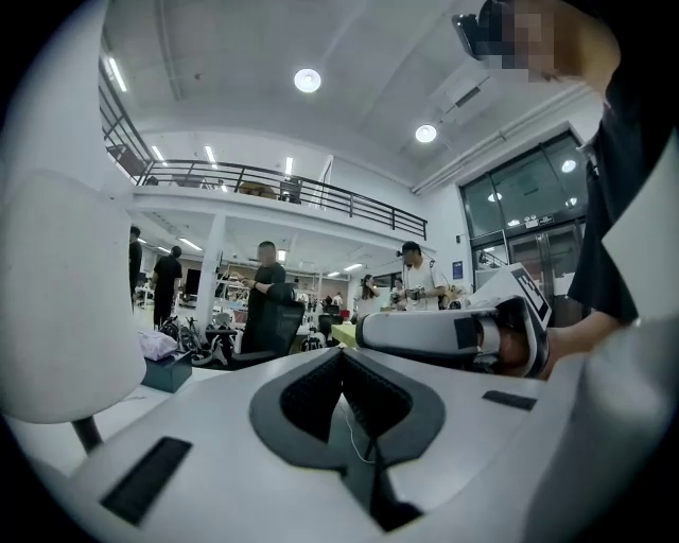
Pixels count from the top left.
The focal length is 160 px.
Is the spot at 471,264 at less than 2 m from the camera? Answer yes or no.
No
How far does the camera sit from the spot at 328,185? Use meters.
Approx. 3.4 m
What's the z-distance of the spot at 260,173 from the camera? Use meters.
Approx. 3.2 m
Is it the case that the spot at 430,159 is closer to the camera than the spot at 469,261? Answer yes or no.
No
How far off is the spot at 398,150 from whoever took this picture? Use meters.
Approx. 4.1 m
